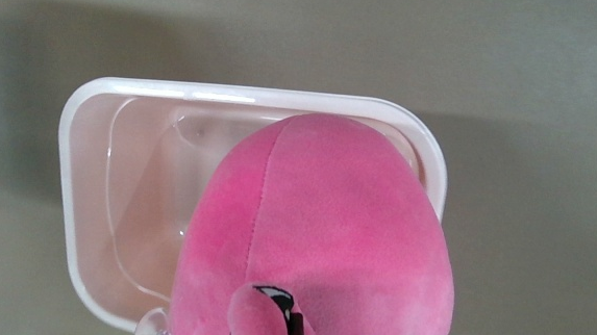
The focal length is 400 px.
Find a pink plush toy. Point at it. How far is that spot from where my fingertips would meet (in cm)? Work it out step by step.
Where the fingertips would meet: at (269, 334), depth ≈ 16.4 cm
Pink plush toy: at (316, 211), depth ≈ 18.2 cm
Ahead = object depth - fingertip depth = 18.2 - 16.4 = 1.8 cm
Right of the fingertips ≈ 2.0 cm
Down from the fingertips ≈ -4.9 cm
Distance = sqrt(ahead^2 + right^2 + down^2) = sqrt(1.8^2 + 2.0^2 + (-4.9)^2) = 5.6 cm
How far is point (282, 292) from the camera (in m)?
0.153
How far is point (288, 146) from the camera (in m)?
0.206
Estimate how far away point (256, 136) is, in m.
0.225
